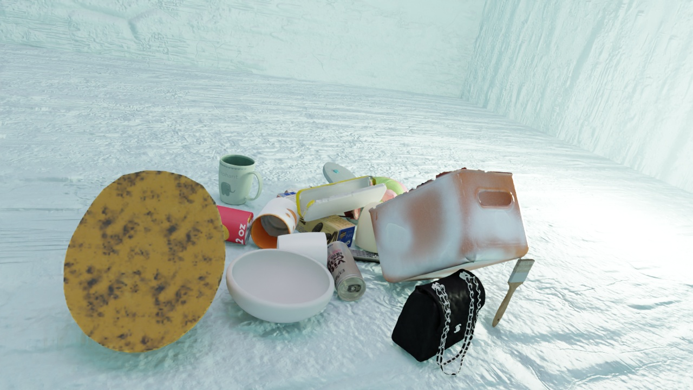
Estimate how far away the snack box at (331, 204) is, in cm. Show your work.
Endpoints: (303, 217), (359, 207)
Actual size ≈ 13.6 cm
Apparent size = sqrt((359 - 303)^2 + (217 - 207)^2) = 57 px
Focal length ≈ 500 px
Depth = focal length * actual size / apparent size = 500 * 13.6 / 57 = 119.3 cm
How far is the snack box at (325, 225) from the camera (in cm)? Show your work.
Endpoints: (276, 195), (355, 233)
Actual size ≈ 19.6 cm
Apparent size = sqrt((355 - 276)^2 + (233 - 195)^2) = 88 px
Depth = focal length * actual size / apparent size = 500 * 19.6 / 88 = 111.4 cm
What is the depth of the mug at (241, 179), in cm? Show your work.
Endpoints: (239, 154), (239, 205)
Actual size ≈ 11.9 cm
Apparent size = 205 - 154 = 51 px
Depth = focal length * actual size / apparent size = 500 * 11.9 / 51 = 116.7 cm
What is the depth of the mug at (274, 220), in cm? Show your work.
Endpoints: (295, 202), (254, 243)
Actual size ≈ 12.1 cm
Apparent size = sqrt((295 - 254)^2 + (243 - 202)^2) = 58 px
Depth = focal length * actual size / apparent size = 500 * 12.1 / 58 = 104.3 cm
